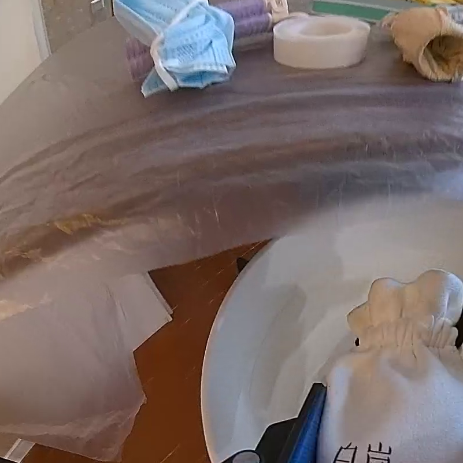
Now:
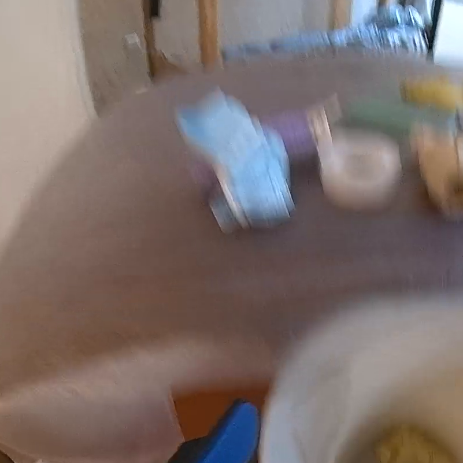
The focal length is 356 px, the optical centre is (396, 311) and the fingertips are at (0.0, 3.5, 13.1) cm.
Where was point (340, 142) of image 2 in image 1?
[300, 16]
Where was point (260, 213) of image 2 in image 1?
[192, 68]
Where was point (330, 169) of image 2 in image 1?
[284, 33]
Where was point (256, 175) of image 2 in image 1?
[190, 32]
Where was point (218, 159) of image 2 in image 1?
[150, 26]
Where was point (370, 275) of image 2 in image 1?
[325, 124]
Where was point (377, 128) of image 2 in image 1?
[344, 15]
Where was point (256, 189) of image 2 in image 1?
[188, 45]
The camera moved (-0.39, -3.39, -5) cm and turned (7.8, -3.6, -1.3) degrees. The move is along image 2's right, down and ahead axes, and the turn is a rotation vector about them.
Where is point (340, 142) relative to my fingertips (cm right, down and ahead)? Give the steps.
In image 1: (300, 16)
Lens distortion: too large to triangulate
Estimated depth ≈ 21.3 cm
Right of the camera ≈ -3.6 cm
Down from the camera ≈ -11.1 cm
From the fingertips = (right, down, depth) - fingertips = (-3.6, -11.1, 21.3) - (0.0, 3.5, 13.1) = (-3.6, -14.6, 8.2) cm
Between the fingers? no
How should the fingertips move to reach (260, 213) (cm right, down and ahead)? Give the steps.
In image 1: (192, 68)
Lens distortion: too large to triangulate
Estimated depth ≈ 17.2 cm
Right of the camera ≈ -7.1 cm
Down from the camera ≈ -5.2 cm
From the fingertips = (right, down, depth) - fingertips = (-7.1, -5.2, 17.2) - (0.0, 3.5, 13.1) = (-7.1, -8.7, 4.1) cm
Between the fingers? no
